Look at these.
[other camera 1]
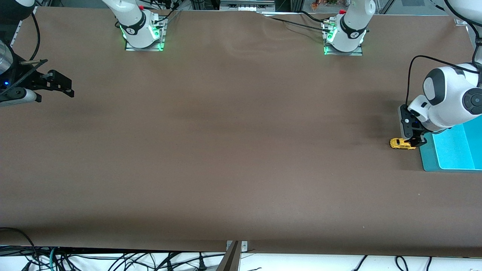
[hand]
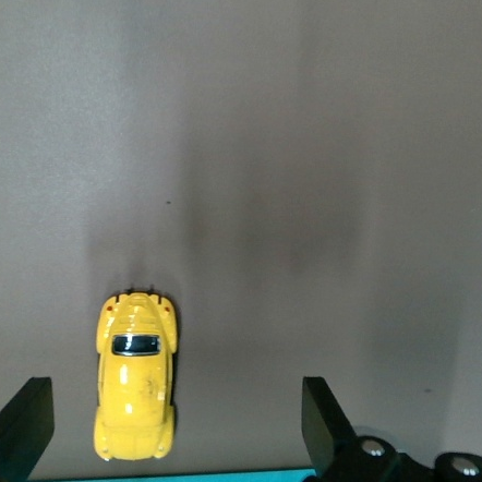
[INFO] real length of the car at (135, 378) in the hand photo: 0.097 m
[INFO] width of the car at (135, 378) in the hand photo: 0.043 m
